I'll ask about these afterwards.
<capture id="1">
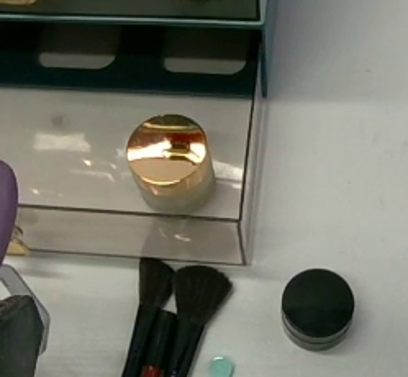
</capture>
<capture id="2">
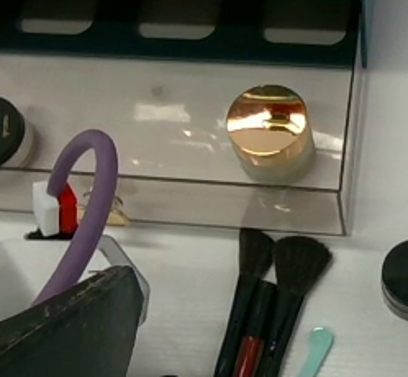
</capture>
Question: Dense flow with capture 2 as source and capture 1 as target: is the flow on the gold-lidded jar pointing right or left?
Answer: left

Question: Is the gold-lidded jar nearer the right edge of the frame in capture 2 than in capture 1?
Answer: yes

